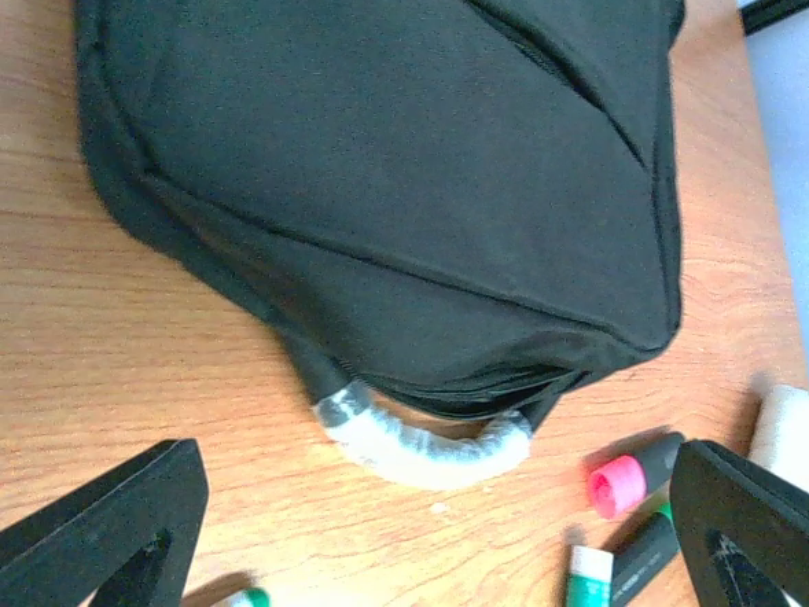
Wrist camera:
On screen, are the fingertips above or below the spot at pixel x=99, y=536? above
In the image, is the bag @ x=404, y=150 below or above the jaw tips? above
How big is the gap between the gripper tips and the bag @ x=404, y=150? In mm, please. 102
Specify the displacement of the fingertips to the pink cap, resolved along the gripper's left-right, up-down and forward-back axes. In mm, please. 98 right / 149 down / 144 forward
